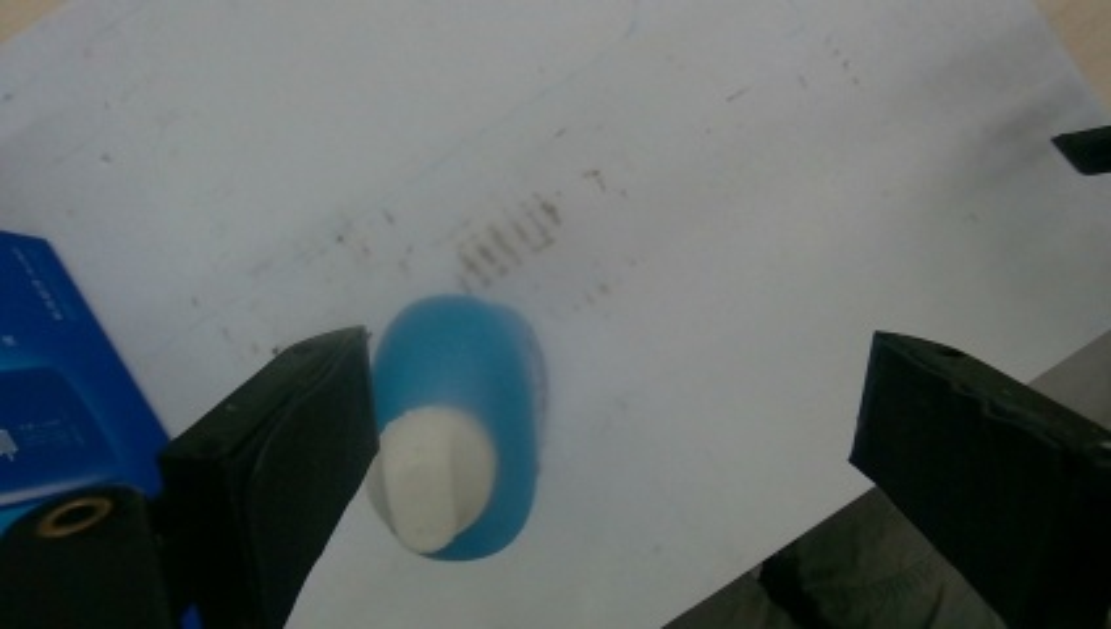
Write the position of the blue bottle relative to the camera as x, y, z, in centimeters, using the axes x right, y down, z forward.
-2.9, 1.3, 16.8
